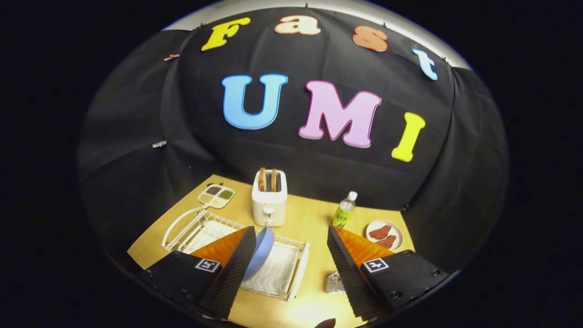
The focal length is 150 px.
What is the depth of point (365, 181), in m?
0.744
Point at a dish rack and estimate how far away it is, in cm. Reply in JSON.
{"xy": [276, 280], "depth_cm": 31.3}
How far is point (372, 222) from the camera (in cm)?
56.5
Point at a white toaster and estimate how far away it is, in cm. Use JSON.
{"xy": [270, 201], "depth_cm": 46.9}
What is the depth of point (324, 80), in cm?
53.2
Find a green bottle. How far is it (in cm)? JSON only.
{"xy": [343, 214], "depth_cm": 49.9}
